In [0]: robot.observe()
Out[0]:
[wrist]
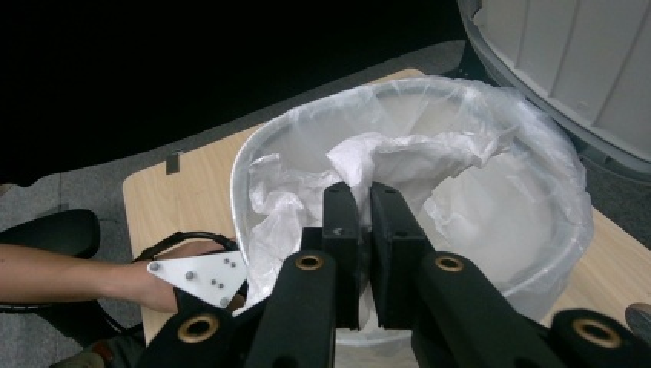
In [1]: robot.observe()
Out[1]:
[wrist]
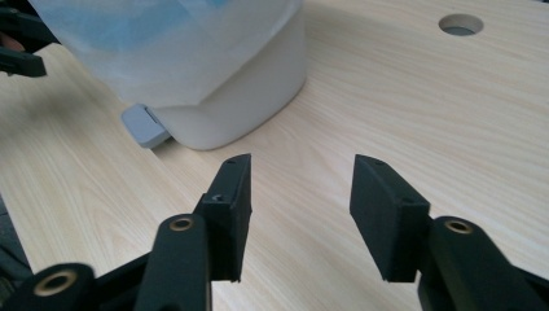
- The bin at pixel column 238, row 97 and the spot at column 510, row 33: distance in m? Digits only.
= 0.327
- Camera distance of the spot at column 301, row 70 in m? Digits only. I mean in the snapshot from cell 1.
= 0.302
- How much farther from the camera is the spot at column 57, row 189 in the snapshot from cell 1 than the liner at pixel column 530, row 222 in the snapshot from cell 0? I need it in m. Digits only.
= 0.079
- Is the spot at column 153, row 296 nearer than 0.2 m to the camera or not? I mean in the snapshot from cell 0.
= no
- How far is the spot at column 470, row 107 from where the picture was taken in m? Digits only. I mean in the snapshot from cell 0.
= 0.259
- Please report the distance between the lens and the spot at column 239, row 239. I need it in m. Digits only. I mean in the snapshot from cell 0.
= 0.190
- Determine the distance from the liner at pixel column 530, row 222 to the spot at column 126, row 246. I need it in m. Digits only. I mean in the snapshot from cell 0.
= 1.376
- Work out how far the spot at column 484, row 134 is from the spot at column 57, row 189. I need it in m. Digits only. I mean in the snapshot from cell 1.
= 0.433
